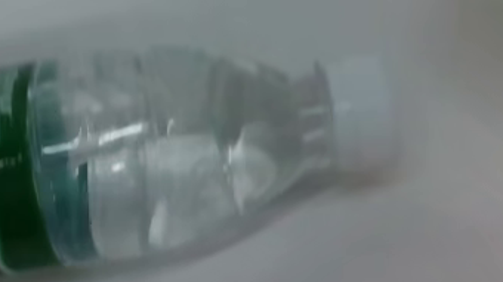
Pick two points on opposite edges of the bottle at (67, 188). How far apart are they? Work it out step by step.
True size: about 5.6 cm
Endpoints: (51, 61), (77, 265)
Size in the image = sqrt((77 - 51)^2 + (265 - 61)^2) = 206 px
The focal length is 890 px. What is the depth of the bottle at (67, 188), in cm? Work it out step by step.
Distance from the camera = focal length * true size / size in the image = 890 * 5.6 / 206 = 24.2 cm
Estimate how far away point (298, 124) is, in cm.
24.9
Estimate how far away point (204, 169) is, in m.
0.241
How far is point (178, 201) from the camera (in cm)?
24.0
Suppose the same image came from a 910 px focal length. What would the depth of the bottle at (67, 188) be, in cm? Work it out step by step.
Distance from the camera = focal length * true size / size in the image = 910 * 5.6 / 206 = 24.7 cm
